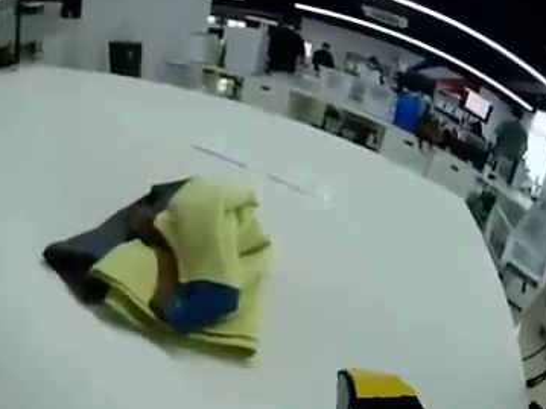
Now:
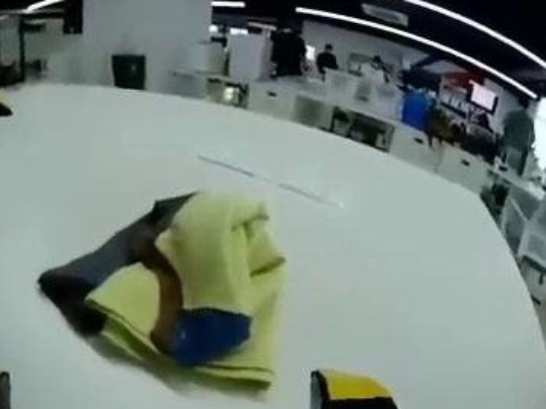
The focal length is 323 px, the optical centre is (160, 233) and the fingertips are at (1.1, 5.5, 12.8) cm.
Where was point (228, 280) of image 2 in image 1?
[220, 258]
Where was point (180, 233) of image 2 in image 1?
[176, 214]
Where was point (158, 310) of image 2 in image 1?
[156, 282]
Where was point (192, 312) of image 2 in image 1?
[187, 284]
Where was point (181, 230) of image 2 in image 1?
[178, 212]
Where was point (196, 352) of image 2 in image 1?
[190, 320]
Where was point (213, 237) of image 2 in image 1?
[207, 220]
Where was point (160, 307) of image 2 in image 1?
[158, 280]
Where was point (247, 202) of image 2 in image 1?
[238, 190]
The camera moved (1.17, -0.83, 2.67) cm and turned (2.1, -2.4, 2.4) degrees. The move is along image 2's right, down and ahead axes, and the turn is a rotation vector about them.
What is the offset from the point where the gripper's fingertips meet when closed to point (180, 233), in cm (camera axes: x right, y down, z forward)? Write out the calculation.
In image 1: (176, 214)
Lens distortion: small
With the camera's turn undone = (176, 214) rotated by (-2.1, 2.4, -2.4) degrees = (189, 225)
Disparity in x = 189 - 180 = 9 px, too small to triangulate
Depth by eye ≈ 29.8 cm
Right of the camera = (x - centre x) · depth / focal length = (180 - 160) · 29.8 / 323 = 1.8 cm
Down from the camera = (y - centre y) · depth / focal length = (233 - 233) · 29.8 / 323 = 0.0 cm
Offset = (right, down, depth) - fingertips = (1.8, 0.0, 29.8) - (1.1, 5.5, 12.8) = (0.7, -5.5, 17.0) cm
Is that point where the fingertips would close? no
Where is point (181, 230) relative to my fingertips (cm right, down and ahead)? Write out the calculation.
In image 1: (178, 212)
Lens distortion: small
With the camera's turn undone = (178, 212) rotated by (-2.1, 2.4, -2.4) degrees = (191, 223)
Disparity in x = 191 - 181 = 10 px
Pixels from centre = 191 - 160 = 31 px
Depth = (focal length · move right - pixels from centre · move ahead) / disparity = (323 · 1.17 - 31 · 2.67) / 10 = (377.91 - 82.77) / 10 = 295.14 / 10 = 29.5 cm
Right of the camera = (x - centre x) · depth / focal length = (181 - 160) · 29.5 / 323 = 1.9 cm
Down from the camera = (y - centre y) · depth / focal length = (230 - 233) · 29.5 / 323 = -0.3 cm
Offset = (right, down, depth) - fingertips = (1.9, -0.3, 29.5) - (1.1, 5.5, 12.8) = (0.8, -5.8, 16.7) cm
Is that point where the fingertips would close? no
